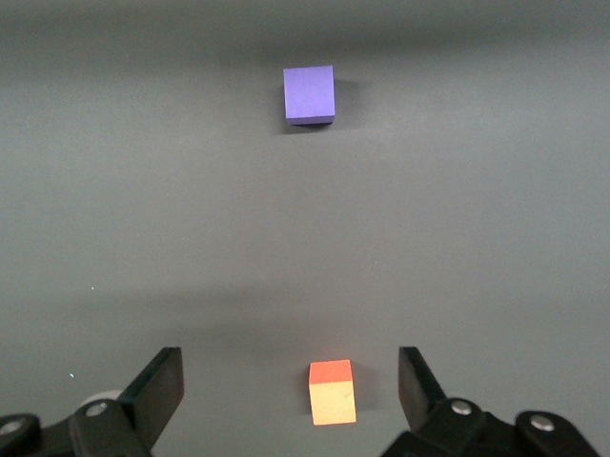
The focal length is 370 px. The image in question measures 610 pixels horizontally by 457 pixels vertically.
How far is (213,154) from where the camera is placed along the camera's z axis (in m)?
0.525

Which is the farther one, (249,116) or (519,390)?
(519,390)

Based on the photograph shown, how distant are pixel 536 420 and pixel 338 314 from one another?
46.2 cm

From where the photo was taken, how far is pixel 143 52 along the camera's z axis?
0.509 m

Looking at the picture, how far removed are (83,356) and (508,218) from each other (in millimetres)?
679

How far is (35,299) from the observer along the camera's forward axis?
56.8 cm

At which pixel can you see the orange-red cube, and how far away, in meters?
(333, 391), 0.508 meters

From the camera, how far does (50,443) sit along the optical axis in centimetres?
10.1

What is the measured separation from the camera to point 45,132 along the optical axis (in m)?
0.530

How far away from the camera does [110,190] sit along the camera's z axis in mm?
539

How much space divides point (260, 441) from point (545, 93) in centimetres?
66.5

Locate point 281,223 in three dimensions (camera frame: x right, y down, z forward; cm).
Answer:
(-3.7, -1.0, 53.5)

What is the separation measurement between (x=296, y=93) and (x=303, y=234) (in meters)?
0.194

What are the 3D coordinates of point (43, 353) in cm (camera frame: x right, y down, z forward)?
(-42.0, 19.7, 58.1)

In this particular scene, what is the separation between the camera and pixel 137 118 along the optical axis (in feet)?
1.713

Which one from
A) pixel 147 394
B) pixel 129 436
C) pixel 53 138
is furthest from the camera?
pixel 53 138

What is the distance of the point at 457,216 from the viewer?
0.523 metres

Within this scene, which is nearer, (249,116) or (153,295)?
(249,116)
